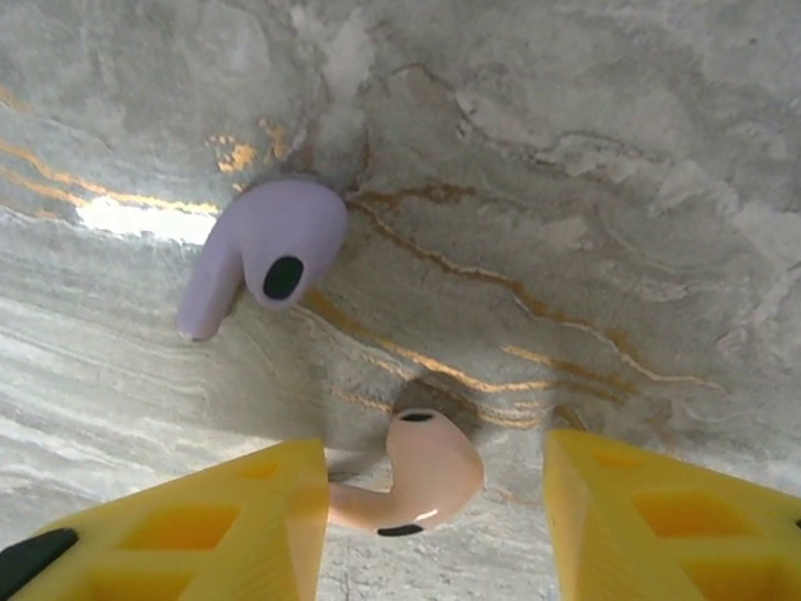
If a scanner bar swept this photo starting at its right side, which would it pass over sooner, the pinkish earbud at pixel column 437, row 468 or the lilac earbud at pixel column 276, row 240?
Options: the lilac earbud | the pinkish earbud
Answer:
the pinkish earbud
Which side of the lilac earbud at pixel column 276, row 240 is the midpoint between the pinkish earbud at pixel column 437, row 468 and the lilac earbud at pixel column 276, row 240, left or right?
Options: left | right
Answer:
right
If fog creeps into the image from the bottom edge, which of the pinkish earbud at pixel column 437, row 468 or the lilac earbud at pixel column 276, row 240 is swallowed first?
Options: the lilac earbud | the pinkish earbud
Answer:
the pinkish earbud
